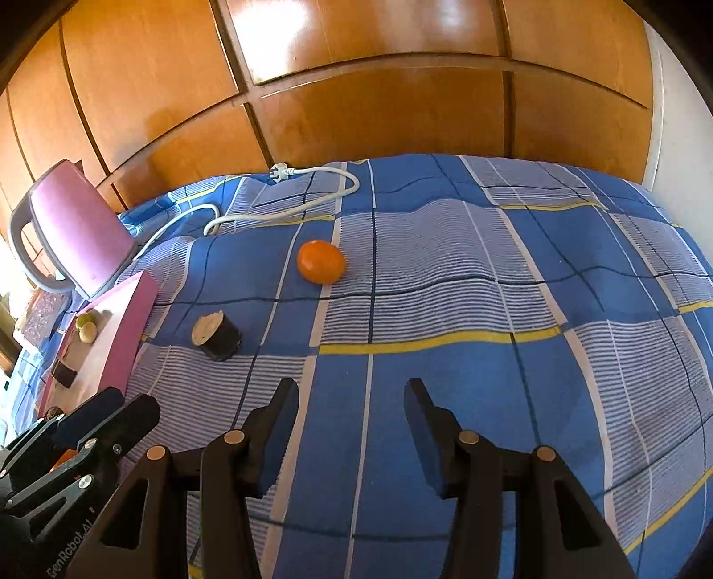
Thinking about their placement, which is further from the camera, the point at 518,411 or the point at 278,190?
the point at 278,190

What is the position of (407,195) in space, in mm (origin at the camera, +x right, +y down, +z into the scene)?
(61, -124, 273)

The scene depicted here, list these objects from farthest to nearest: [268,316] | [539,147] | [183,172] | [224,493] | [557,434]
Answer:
[183,172]
[539,147]
[268,316]
[557,434]
[224,493]

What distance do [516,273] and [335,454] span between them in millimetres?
178

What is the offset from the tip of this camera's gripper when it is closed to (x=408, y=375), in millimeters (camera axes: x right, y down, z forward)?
(32, 0, 22)

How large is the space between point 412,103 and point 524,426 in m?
0.405

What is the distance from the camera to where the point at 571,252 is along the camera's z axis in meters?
0.180

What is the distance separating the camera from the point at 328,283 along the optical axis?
0.210 metres

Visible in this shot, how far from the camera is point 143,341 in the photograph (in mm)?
213

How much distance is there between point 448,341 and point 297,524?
13.4cm

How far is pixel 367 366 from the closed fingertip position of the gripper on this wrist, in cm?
3.3

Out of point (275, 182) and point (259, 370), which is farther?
point (275, 182)

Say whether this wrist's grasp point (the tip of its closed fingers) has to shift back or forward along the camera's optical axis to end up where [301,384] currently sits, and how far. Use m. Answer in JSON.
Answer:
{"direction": "forward", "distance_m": 0.033}

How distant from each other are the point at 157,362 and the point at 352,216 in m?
0.232

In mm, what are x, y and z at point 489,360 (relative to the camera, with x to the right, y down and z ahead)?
(81, 29, 144)

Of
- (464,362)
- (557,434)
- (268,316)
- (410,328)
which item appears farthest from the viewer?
(268,316)

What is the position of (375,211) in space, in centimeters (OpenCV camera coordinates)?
(2.6, -10.0, 26.5)

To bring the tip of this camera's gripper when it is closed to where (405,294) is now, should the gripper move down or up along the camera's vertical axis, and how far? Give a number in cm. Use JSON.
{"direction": "up", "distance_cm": 4.8}

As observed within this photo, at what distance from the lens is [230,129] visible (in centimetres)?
34.0

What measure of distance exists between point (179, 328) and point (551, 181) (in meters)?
0.462

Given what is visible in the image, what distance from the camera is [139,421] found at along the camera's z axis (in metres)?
0.096

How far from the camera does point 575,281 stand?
16.0 centimetres

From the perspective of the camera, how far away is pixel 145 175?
384mm

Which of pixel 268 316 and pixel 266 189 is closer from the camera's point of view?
pixel 268 316

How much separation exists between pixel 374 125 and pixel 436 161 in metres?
0.112

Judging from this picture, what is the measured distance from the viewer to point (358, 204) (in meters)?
0.277

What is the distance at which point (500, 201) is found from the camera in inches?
9.73
